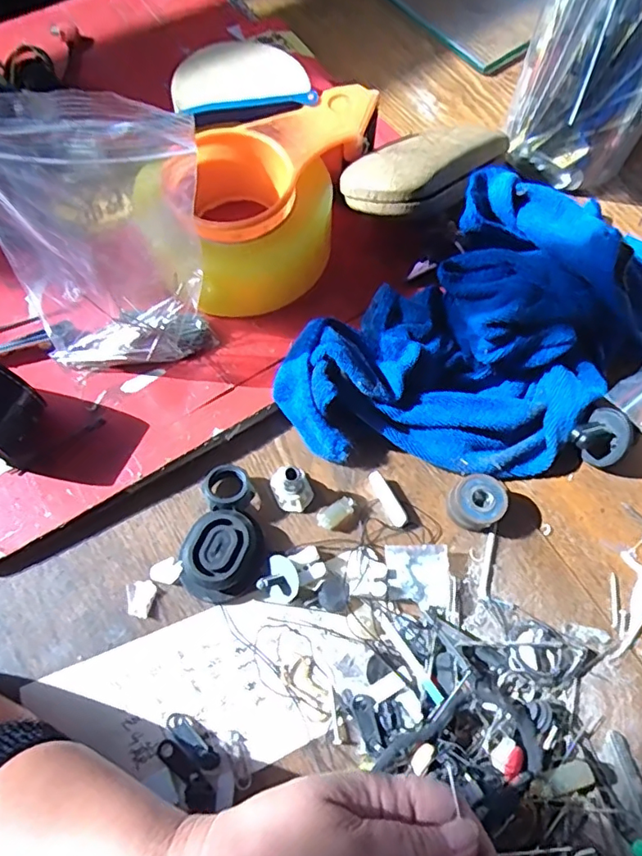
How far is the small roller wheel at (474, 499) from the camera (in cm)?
31.7
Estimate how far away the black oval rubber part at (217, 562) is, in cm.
30.1
